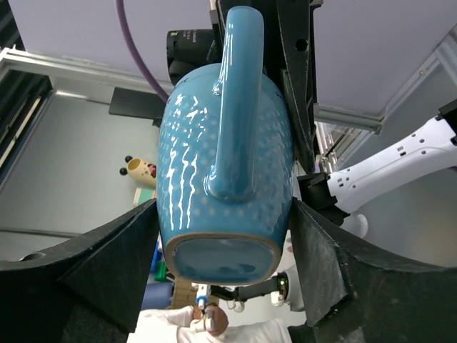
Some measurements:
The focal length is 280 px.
depth from camera for the blue cup at <226, 184>
Reply in plain English. -> Looking through the camera, the blue cup at <226, 184> is about 104 millimeters away.
